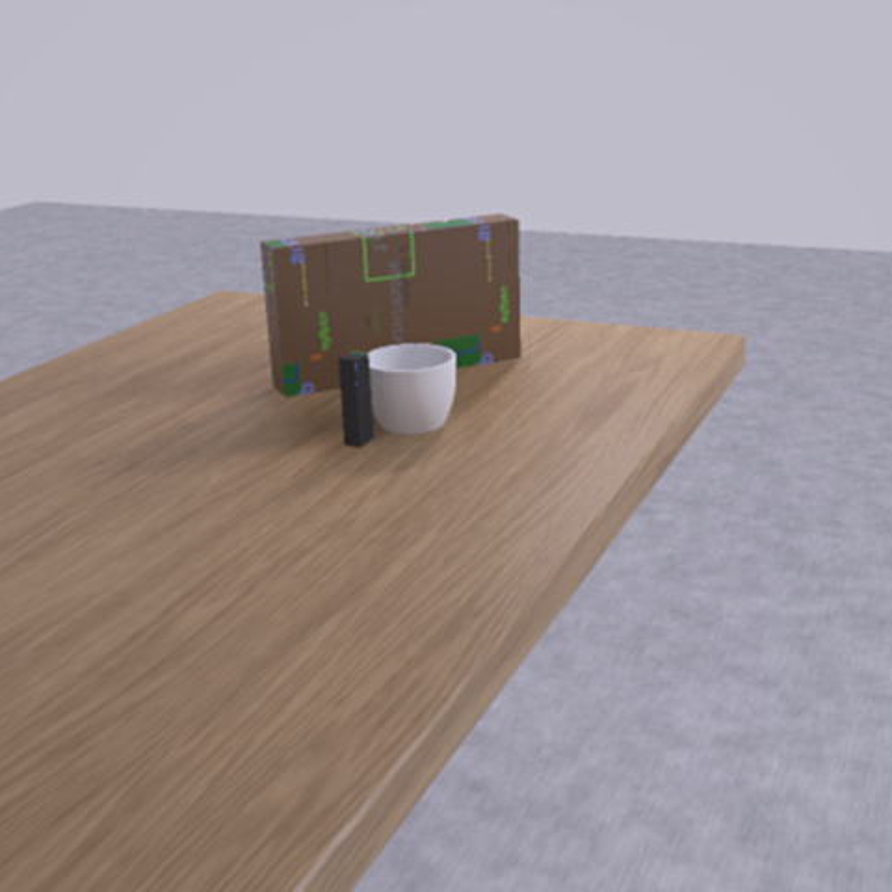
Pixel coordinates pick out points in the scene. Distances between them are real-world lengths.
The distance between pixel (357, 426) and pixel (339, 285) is 14.9 centimeters.
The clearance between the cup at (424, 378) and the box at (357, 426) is 0.8 centimeters.
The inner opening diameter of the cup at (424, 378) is 6.1 centimeters.
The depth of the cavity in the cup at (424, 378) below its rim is 4.6 centimeters.
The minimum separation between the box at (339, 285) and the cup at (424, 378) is 6.8 centimeters.
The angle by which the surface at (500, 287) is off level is 90°.
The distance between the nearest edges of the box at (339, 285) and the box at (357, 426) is 10.8 centimeters.
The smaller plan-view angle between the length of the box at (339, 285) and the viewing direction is 66°.
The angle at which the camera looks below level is 21°.
